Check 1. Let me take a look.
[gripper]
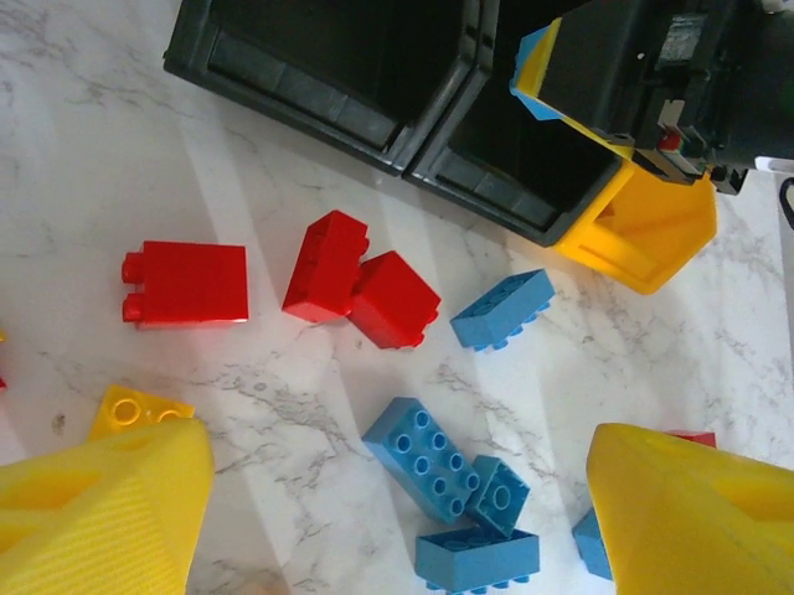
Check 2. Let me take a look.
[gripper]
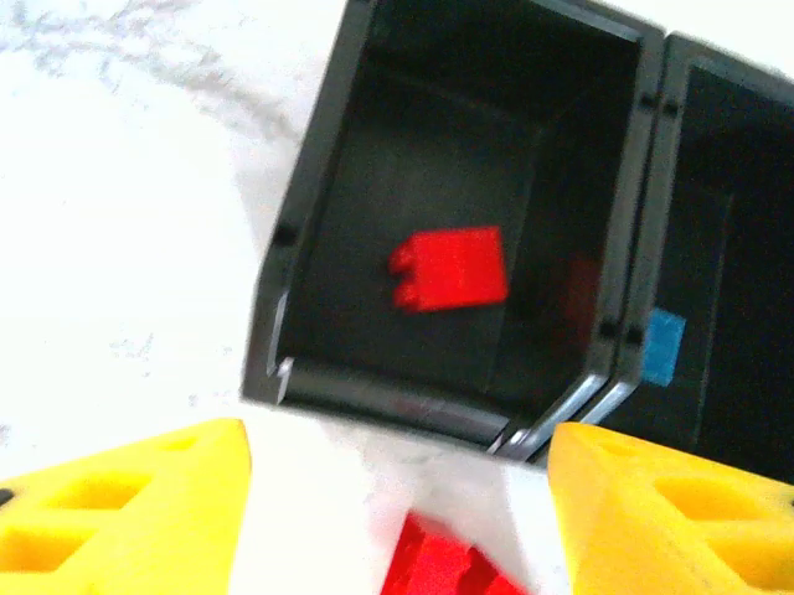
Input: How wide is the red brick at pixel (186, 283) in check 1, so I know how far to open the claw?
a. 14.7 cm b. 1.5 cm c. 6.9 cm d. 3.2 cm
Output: d.
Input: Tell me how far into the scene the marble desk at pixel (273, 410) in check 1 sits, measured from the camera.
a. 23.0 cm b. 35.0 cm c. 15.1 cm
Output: a.
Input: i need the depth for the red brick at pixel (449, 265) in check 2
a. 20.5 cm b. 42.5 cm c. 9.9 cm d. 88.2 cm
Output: a.
